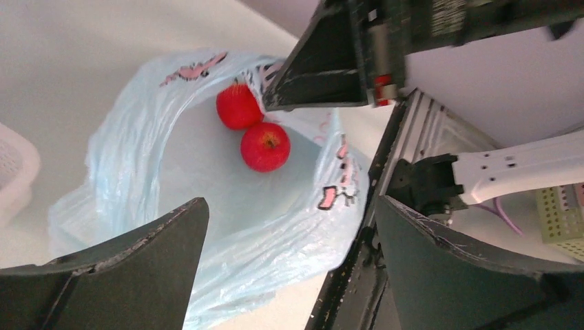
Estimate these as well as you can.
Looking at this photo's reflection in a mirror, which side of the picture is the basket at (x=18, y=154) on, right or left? right
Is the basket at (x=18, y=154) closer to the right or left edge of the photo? left
